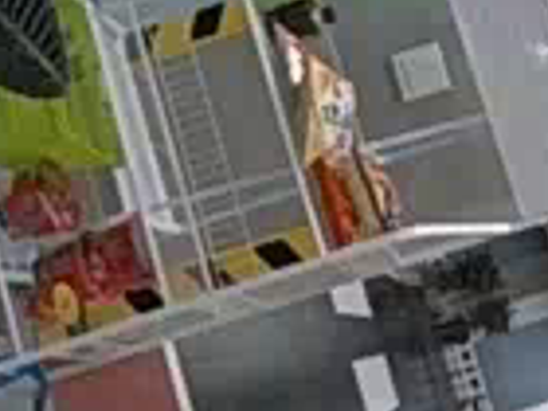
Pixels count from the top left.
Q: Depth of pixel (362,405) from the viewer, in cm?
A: 649.0
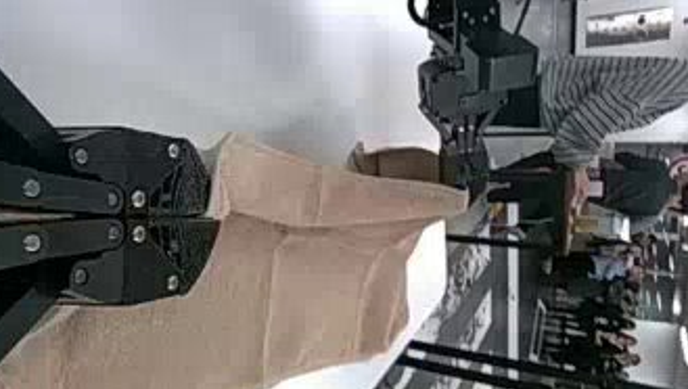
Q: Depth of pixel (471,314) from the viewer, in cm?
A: 409.1
